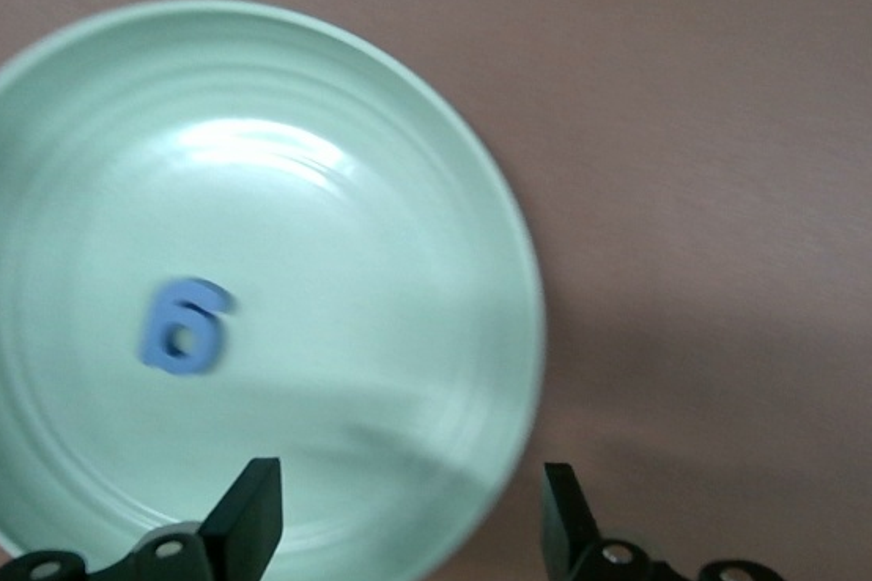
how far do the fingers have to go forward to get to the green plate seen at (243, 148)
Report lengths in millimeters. About 48 mm
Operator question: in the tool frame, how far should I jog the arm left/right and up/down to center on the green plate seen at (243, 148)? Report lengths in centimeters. Left: 5.8 cm, up: 10.0 cm
